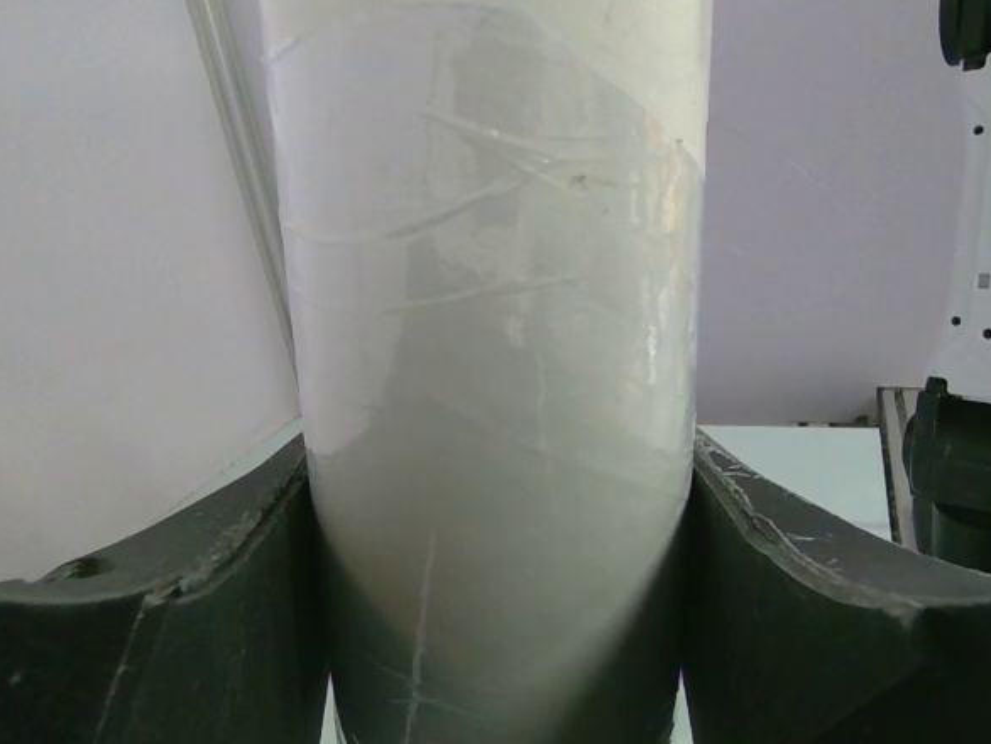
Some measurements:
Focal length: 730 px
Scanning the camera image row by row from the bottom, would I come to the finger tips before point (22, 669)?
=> no
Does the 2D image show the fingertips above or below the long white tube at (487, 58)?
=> below
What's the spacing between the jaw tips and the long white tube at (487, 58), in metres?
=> 0.090 metres
